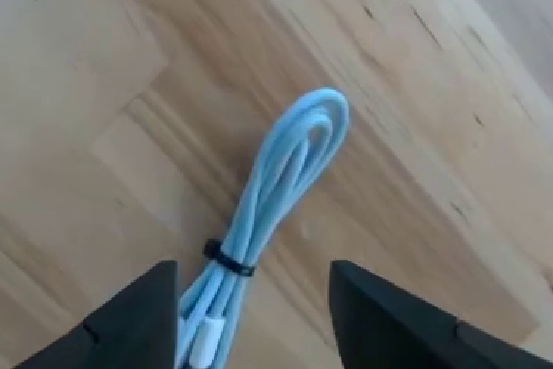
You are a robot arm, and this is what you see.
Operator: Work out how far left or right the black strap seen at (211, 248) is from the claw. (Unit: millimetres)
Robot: left by 12 mm
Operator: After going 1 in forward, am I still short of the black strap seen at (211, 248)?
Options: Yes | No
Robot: Yes
